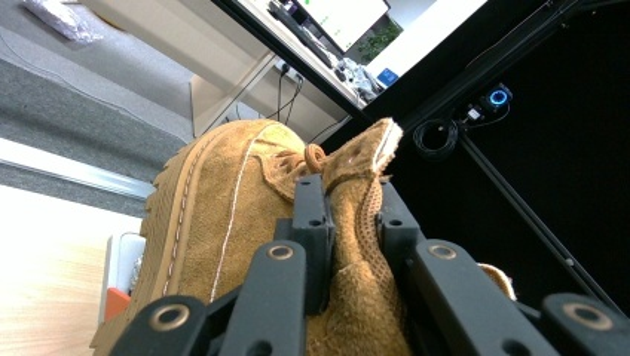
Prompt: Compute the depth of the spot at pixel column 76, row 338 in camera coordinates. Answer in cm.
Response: It's 29.9 cm away.

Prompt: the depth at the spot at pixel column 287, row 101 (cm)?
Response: Estimated at 168.0 cm.

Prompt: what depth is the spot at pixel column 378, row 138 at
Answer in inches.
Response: Around 4.3 in.

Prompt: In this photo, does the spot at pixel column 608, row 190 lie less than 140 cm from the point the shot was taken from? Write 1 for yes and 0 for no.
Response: 1

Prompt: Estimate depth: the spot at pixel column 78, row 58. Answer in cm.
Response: The depth is 146.9 cm.

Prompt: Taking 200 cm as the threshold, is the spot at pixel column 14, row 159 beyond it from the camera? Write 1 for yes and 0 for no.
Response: 0

